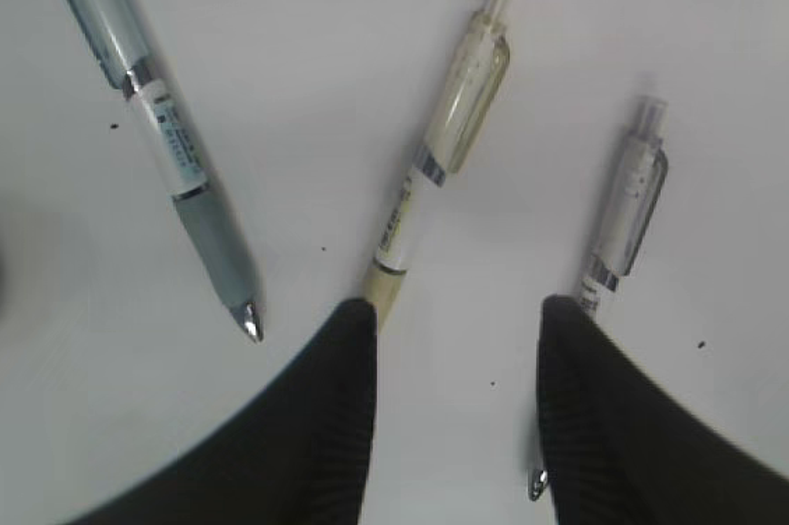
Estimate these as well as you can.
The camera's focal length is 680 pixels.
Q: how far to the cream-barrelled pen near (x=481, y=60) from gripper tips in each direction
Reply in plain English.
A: Roughly 7 mm to the right, 30 mm up and 99 mm forward.
